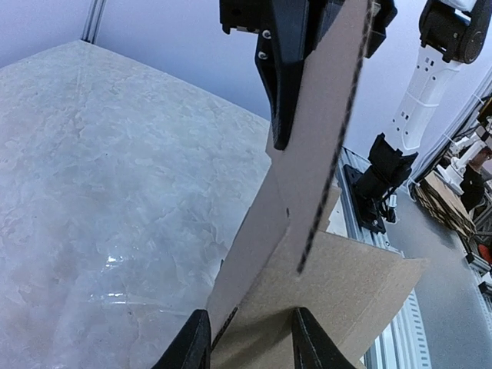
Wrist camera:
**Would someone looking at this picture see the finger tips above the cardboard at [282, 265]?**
No.

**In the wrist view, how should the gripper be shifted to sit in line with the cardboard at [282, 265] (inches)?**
Shift 0.4 inches to the right and 1.0 inches up.

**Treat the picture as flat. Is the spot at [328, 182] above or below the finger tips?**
The spot at [328, 182] appears above the finger tips in the picture.

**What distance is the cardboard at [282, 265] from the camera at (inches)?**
It's 3.4 inches away.

